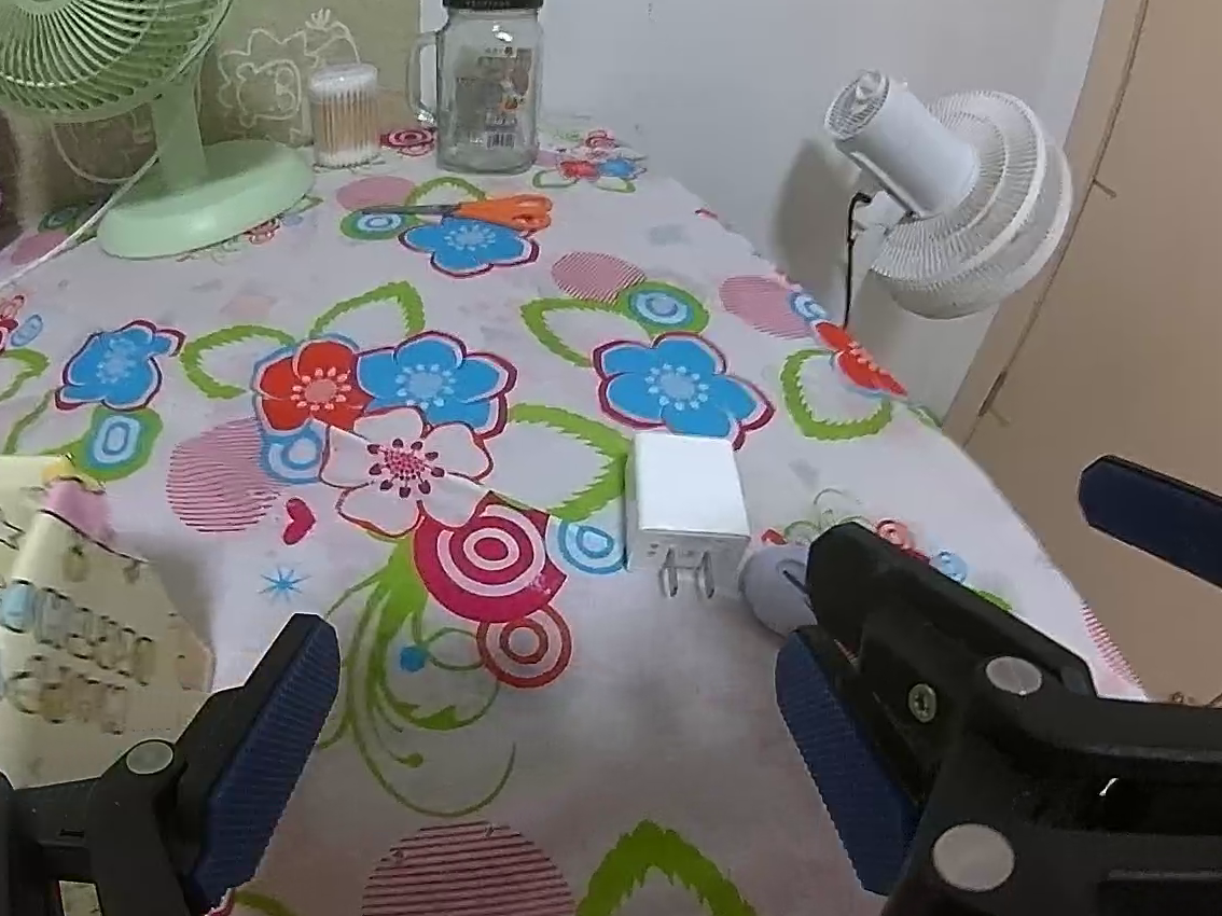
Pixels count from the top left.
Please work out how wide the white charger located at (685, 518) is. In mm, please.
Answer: 41 millimeters
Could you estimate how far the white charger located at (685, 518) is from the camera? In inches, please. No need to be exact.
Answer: 8 inches
